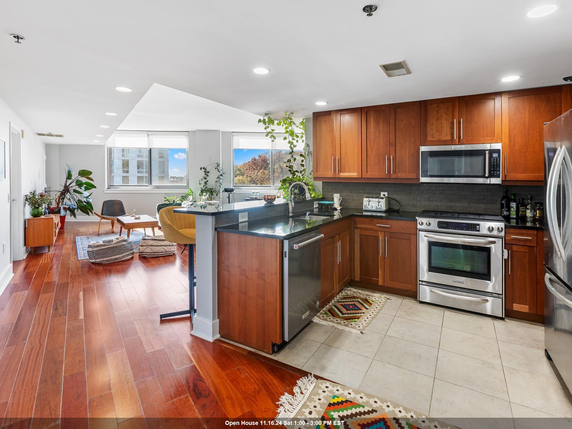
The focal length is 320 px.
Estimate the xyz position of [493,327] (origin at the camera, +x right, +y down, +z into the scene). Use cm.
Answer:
(187, 102, 290)

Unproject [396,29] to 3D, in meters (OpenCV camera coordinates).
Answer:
(0.67, -1.13, 1.96)

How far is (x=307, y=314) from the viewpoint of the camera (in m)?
2.76

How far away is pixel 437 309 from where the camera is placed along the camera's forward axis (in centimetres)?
329

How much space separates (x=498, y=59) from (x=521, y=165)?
1236mm

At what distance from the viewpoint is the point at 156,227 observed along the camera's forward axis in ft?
25.0

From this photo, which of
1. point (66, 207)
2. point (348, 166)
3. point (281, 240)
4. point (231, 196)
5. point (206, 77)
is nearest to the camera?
point (281, 240)

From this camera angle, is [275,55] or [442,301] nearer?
[275,55]

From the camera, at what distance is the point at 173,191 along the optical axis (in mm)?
8784

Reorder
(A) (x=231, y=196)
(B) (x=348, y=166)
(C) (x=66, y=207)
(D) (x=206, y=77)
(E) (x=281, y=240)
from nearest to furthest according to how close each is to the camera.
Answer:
(E) (x=281, y=240) → (D) (x=206, y=77) → (B) (x=348, y=166) → (C) (x=66, y=207) → (A) (x=231, y=196)

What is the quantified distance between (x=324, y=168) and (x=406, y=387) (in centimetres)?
285

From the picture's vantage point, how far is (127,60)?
249 cm

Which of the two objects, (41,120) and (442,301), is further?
(41,120)

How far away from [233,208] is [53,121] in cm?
452

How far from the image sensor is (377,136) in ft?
12.8

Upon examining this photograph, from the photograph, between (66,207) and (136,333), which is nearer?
(136,333)

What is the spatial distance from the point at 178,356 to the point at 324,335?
1.17 metres

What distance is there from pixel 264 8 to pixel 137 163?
8194mm

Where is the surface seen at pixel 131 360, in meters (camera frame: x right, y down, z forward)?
(-1.11, 1.05, 2.32)

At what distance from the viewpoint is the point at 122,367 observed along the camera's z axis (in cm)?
223

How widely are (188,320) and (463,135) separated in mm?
3358

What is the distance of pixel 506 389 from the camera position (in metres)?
2.03

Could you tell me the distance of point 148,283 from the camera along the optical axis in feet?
13.2
